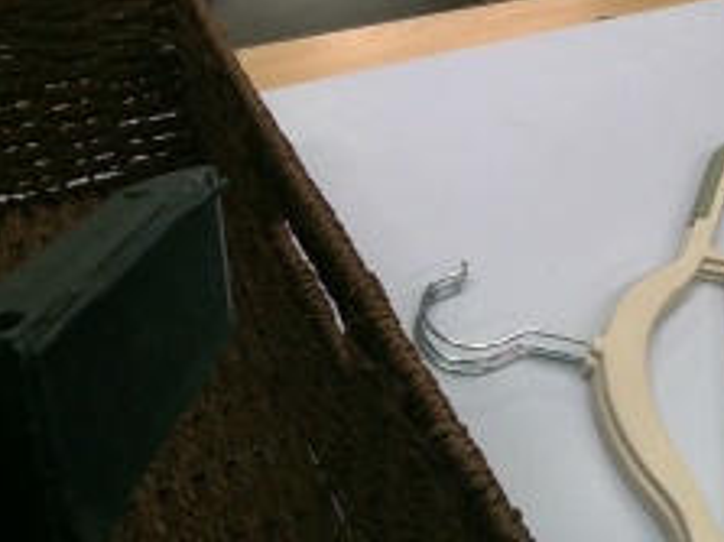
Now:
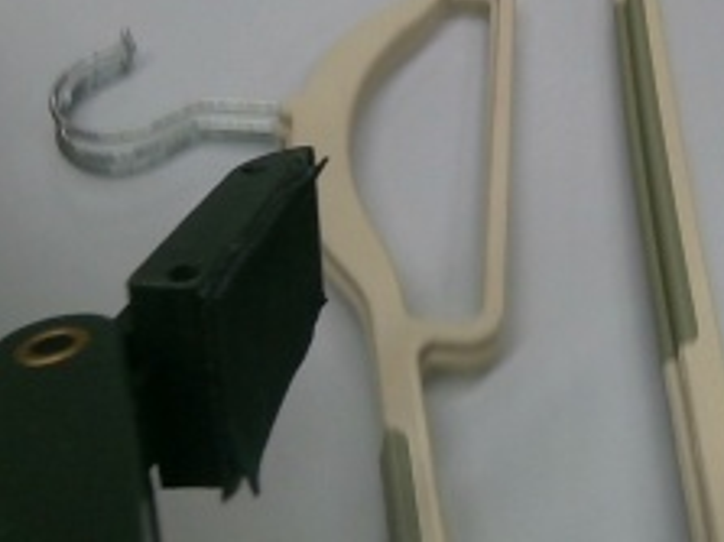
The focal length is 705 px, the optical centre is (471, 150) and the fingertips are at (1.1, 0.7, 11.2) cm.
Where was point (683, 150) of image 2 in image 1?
out of view
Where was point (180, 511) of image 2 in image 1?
out of view
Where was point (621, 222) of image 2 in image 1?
out of view
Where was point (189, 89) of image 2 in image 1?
[509, 313]
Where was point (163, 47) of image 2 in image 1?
[484, 274]
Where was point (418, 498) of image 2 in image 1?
out of view
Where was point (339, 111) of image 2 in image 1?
[637, 354]
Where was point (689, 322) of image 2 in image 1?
out of view
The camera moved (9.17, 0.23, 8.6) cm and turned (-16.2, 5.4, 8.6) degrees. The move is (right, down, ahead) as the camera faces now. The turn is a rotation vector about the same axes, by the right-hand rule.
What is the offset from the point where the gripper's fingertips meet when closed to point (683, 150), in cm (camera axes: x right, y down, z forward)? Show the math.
In image 1: out of view, so can't triangulate
Depth by eye ≈ 24.0 cm
Right of the camera = (x − centre x) × depth / focal length = (683 − 471) × 24.0 / 705 = 7.2 cm
Down from the camera = (y − centre y) × depth / focal length = (150 − 150) × 24.0 / 705 = 0.0 cm
Offset = (right, down, depth) − fingertips = (7.2, 0.0, 24.0) − (1.1, 0.7, 11.2) = (6.1, -0.7, 12.8) cm
Would closing now pinch that exact spot? no
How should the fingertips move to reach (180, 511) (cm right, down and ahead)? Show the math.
In image 1: out of view, so can't triangulate
Depth by eye ≈ 16.8 cm
Right of the camera = (x − centre x) × depth / focal length = (180 − 471) × 16.8 / 705 = -6.9 cm
Down from the camera = (y − centre y) × depth / focal length = (511 − 150) × 16.8 / 705 = 8.6 cm
Offset = (right, down, depth) − fingertips = (-6.9, 8.6, 16.8) − (1.1, 0.7, 11.2) = (-8.0, 7.9, 5.6) cm
Would closing now pinch that exact spot? no
